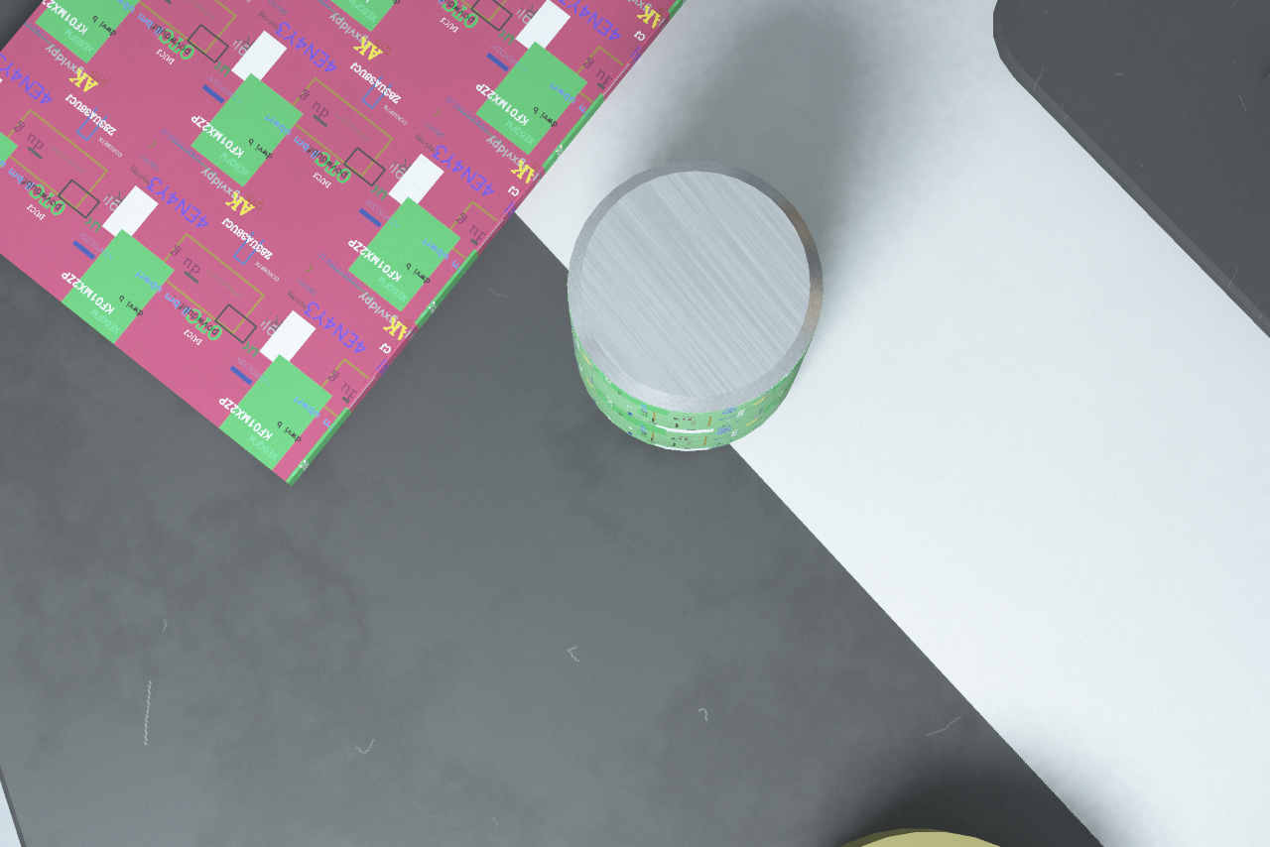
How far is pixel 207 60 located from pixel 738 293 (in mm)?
217

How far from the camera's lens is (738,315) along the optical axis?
2.703 feet

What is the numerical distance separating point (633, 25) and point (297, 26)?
11.0 cm

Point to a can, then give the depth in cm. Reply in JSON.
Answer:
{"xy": [693, 303], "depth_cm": 82.4}

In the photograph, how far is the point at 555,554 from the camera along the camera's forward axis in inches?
36.53

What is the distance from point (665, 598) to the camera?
0.926 m

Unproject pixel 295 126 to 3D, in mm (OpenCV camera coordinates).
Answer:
(-110, -97, 931)

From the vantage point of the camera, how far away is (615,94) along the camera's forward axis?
944 millimetres

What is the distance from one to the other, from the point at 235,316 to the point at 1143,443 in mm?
297

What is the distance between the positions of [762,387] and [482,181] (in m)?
0.152

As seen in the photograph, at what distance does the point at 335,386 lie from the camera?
0.921 meters

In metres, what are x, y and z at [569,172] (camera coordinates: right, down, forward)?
(-0.022, -0.083, 0.941)

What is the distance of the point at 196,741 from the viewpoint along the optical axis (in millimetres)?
921

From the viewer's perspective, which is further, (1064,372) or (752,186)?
(1064,372)

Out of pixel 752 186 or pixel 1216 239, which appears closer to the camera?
pixel 752 186

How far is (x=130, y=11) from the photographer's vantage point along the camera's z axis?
0.936 m

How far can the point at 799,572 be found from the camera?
927mm
